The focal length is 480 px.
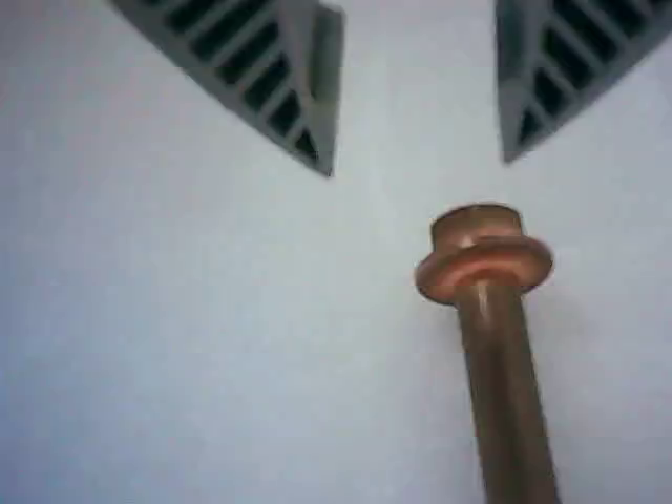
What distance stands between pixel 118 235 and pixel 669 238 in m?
0.20

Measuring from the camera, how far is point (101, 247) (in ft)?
0.55

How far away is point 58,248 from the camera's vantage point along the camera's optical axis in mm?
167

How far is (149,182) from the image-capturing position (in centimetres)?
15.5

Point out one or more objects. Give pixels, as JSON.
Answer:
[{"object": "copper bolt", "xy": [485, 269]}]

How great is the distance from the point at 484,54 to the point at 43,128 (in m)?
0.13

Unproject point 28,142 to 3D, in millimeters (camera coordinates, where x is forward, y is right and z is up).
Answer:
(144, -89, 31)

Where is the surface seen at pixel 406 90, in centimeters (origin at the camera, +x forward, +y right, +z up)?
(14.4, 2.5, 4.6)

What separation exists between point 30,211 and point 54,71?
0.05 m

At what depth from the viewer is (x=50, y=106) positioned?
0.14 m

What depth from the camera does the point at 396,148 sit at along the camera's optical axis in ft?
0.51

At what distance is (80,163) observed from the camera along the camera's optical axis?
0.492 ft

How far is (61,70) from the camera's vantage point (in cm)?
13.4

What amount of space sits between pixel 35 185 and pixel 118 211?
25 mm

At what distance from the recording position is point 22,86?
135 mm
